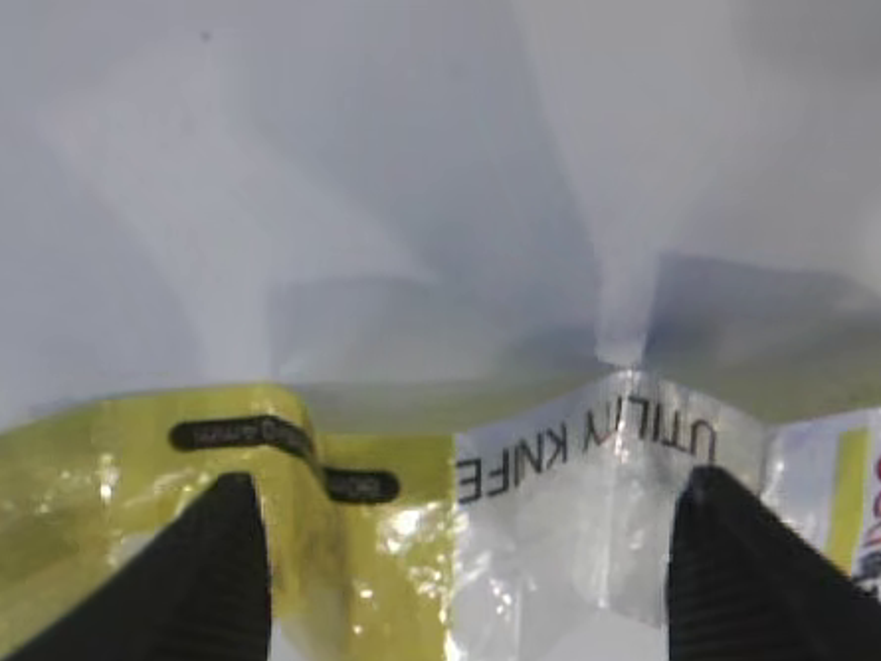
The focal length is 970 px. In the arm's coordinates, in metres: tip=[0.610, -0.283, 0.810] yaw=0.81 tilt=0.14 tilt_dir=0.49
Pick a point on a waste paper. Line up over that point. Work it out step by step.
Waste paper: at (430, 531)
Spot straight below the gripper: (465, 498)
Gap right in the image ≈ -0.005 m
Gap up in the image ≈ -0.002 m
Image right, in the arm's axes = (cos(yaw), sin(yaw)) = (cos(0.81), sin(0.81)) = (0.689, 0.724)
Image up, in the arm's axes = (-sin(yaw), cos(yaw)) = (-0.724, 0.689)
Move = gap right · image right + gap up · image up = -0.005 · (0.689, 0.724) + (-0.002) · (-0.724, 0.689) = (-0.002, -0.005) m
Goal = tip + move = (0.610, -0.283) + (-0.002, -0.005) = (0.608, -0.288) m
Length of the move = √((-0.002)² + (-0.005)²) = 0.005 m
Lined up to begin with (within 0.02 m)? 0.005 < 0.02, so yes
